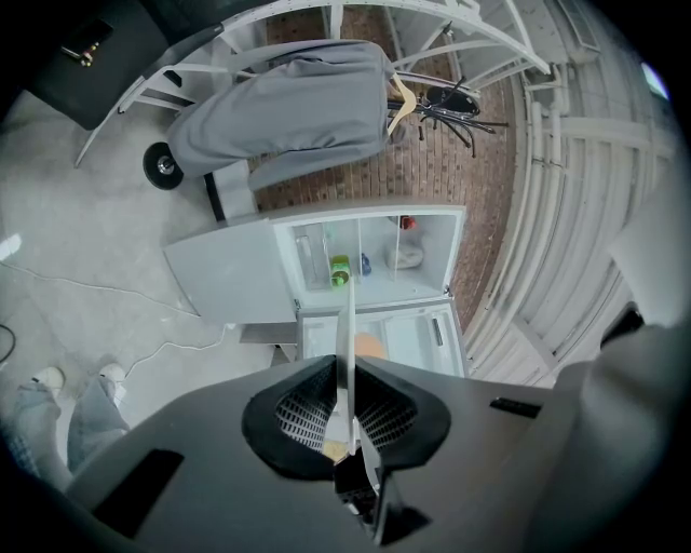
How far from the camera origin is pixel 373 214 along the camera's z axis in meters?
0.608

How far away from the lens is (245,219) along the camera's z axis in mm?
659

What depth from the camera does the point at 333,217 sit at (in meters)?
0.609

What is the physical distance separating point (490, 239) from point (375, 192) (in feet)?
3.966

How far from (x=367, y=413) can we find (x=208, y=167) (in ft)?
3.059

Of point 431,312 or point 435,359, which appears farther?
point 431,312

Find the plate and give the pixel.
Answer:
[346, 325]

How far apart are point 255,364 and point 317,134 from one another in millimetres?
1785

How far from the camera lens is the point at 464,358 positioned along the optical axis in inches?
23.24

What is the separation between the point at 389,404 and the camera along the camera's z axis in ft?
0.216

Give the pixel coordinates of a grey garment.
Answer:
[293, 109]

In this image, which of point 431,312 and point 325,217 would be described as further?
point 431,312

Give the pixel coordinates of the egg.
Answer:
[369, 347]

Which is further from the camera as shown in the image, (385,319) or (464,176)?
(464,176)

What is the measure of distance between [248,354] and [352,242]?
132.4 cm

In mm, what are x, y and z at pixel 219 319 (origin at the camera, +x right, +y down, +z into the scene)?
(-713, 239, 791)

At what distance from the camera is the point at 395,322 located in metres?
0.745

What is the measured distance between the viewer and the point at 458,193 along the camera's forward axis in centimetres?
104.3

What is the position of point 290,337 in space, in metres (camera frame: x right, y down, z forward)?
(-0.415, 0.472, 1.205)

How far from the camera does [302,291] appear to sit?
849 millimetres
